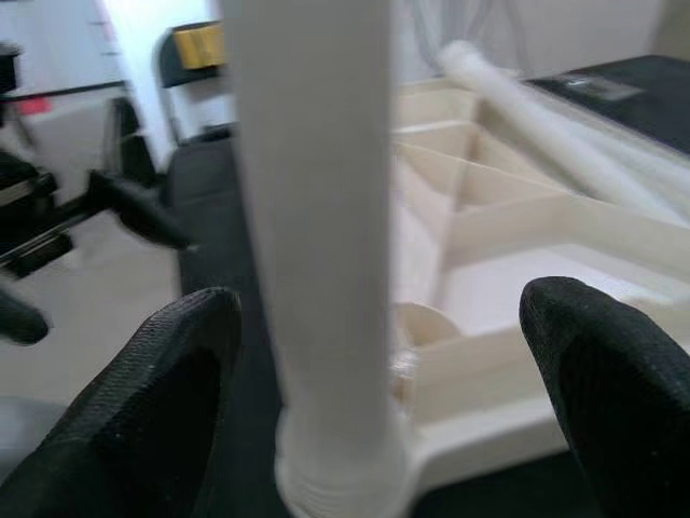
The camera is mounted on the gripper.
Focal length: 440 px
Prompt: So how much further back is the surface at (90,195) than the surface at (221,314), then?
Response: 0.180 metres.

Prompt: Find the distance between the surface at (24,251) and the camera.
Response: 0.233 metres.

Prompt: What depth does the camera see the surface at (540,253) at?
Response: 0.292 metres.

Prompt: Depth reading at the surface at (498,166)?
Response: 0.402 metres.

Prompt: Along the viewing direction, how far away is the surface at (609,400)?
Response: 0.067 metres.

Prompt: is the camera less than 0.7 metres away from the surface at (594,214)
Response: Yes.

